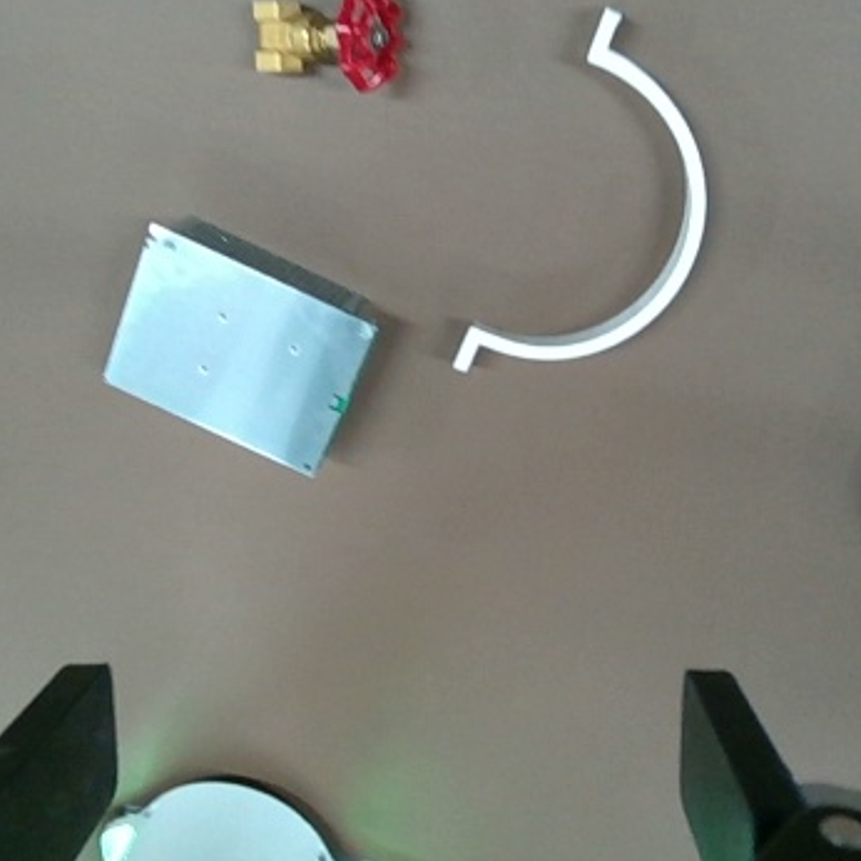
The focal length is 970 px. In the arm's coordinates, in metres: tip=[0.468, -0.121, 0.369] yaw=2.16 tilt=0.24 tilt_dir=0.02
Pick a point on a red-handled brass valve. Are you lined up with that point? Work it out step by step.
Red-handled brass valve: pixel (359, 41)
Where the gripper would land: (526, 273)
Offset right in the picture ≈ -0.075 m
Offset up in the picture ≈ 0.121 m
Picture right, in the arm's axes = (cos(yaw), sin(yaw)) = (cos(2.16), sin(2.16)) = (-0.556, 0.831)
Picture up, in the arm's axes = (-sin(yaw), cos(yaw)) = (-0.831, -0.556)
Move = offset right * picture right + offset up * picture up = -0.075 * (-0.556, 0.831) + 0.121 * (-0.831, -0.556) = (-0.059, -0.130) m
Target = tip + move = (0.468, -0.121) + (-0.059, -0.130) = (0.409, -0.251) m
Distance to move = sqrt((-0.059)^2 + (-0.130)^2) = 0.143 m
Lined up (within 0.02 m)? 0.143 >= 0.02, so no
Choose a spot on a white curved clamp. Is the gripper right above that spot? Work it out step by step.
White curved clamp: pixel (635, 319)
Where the gripper would land: (526, 273)
Offset right in the picture ≈ 0.058 m
Offset up in the picture ≈ -0.019 m
Picture right, in the arm's axes = (cos(yaw), sin(yaw)) = (cos(2.16), sin(2.16)) = (-0.556, 0.831)
Picture up, in the arm's axes = (-sin(yaw), cos(yaw)) = (-0.831, -0.556)
Move = offset right * picture right + offset up * picture up = 0.058 * (-0.556, 0.831) + (-0.019) * (-0.831, -0.556) = (-0.016, 0.059) m
Target = tip + move = (0.468, -0.121) + (-0.016, 0.059) = (0.452, -0.062) m
Distance to move = sqrt((-0.016)^2 + 0.059^2) = 0.061 m
Lined up (within 0.02 m)? 0.061 >= 0.02, so no
